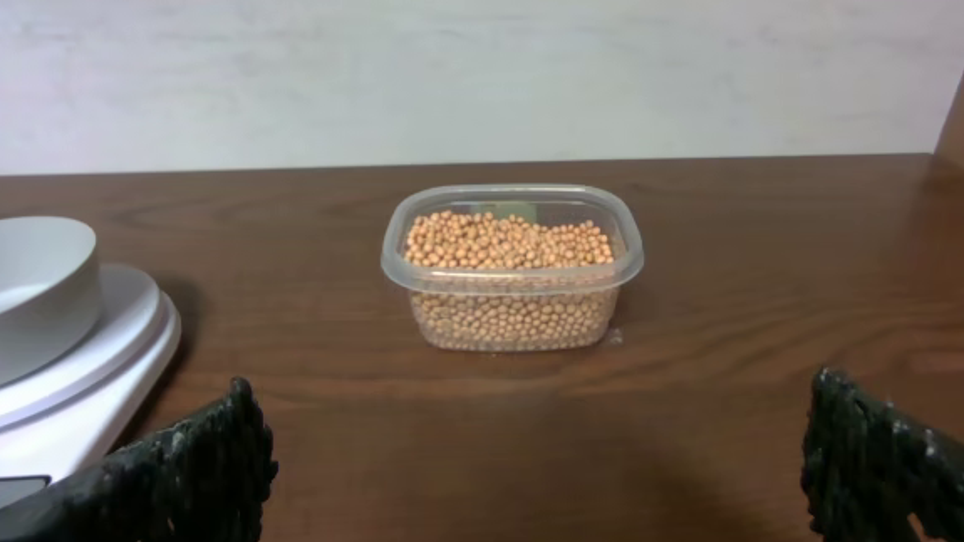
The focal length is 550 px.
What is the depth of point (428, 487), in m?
0.271
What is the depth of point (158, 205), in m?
0.533
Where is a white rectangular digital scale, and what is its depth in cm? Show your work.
Position in the image: (67, 406)
Edge pixels: (44, 367), (120, 433)
Size in the image = √((120 - 44)² + (433 - 367)²) = 101 px
Real size ≈ 5.1 cm
Distance from the camera = focal length · real size / size in the image = 550 · 5.1 / 101 = 27.8 cm
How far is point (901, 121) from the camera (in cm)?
63.2
